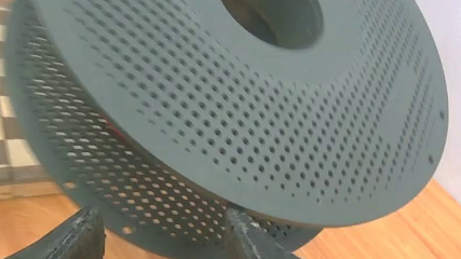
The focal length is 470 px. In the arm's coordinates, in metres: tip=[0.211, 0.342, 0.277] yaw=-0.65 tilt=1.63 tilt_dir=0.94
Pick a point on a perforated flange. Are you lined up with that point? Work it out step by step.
Perforated flange: at (240, 40)
Where the gripper would land if lowered vertically: (164, 218)
Gap right in the picture ≈ 0.017 m
Gap up in the picture ≈ 0.059 m
Picture right, in the arm's axes = (cos(yaw), sin(yaw)) = (cos(-0.65), sin(-0.65)) = (0.796, -0.605)
Picture up, in the arm's axes = (-sin(yaw), cos(yaw)) = (0.605, 0.796)
Move = gap right · picture right + gap up · picture up = 0.017 · (0.796, -0.605) + 0.059 · (0.605, 0.796) = (0.049, 0.037) m
Target = tip + move = (0.211, 0.342) + (0.049, 0.037) = (0.260, 0.379) m
Distance to move = √(0.049² + 0.037²) = 0.061 m
Lined up (within 0.02 m)? 0.061 ≥ 0.02, so no
